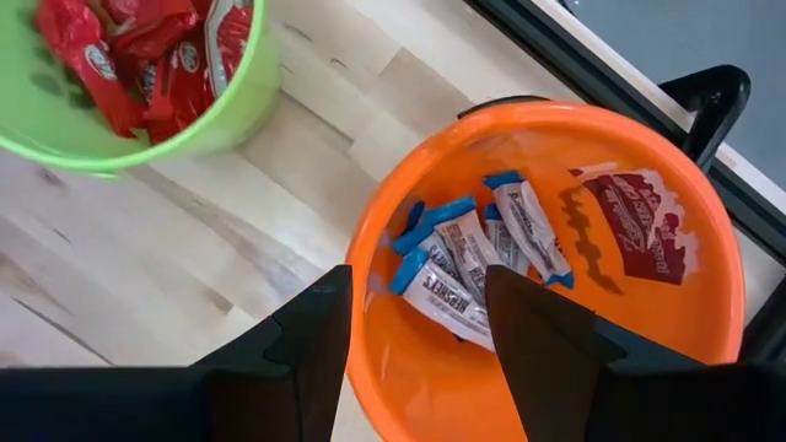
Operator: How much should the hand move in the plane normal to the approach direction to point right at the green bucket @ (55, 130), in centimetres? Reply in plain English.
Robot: 17.7 cm to the left and 2.8 cm up in the tool frame.
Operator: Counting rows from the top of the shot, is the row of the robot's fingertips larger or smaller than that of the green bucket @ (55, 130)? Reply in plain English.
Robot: The row number is larger for the robot's fingertips.
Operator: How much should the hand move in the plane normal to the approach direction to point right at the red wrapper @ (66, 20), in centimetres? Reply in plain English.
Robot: 18.4 cm to the left and 8.1 cm up in the tool frame.
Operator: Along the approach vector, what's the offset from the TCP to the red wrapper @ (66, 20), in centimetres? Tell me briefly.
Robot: 14.0 cm in the pointing direction.
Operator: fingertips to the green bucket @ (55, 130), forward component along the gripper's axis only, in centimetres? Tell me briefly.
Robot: 10.3 cm.
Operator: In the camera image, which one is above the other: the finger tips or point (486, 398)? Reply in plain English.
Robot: The finger tips appear above point (486, 398) in the camera image.
